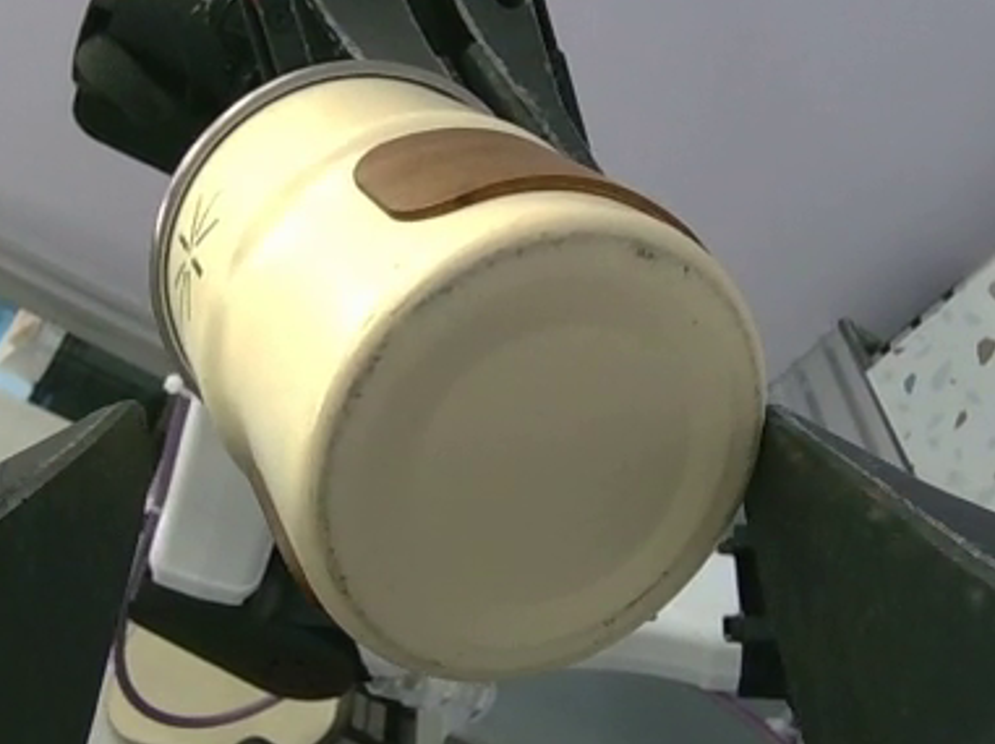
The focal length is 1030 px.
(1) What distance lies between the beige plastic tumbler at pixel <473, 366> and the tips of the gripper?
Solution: 37 mm
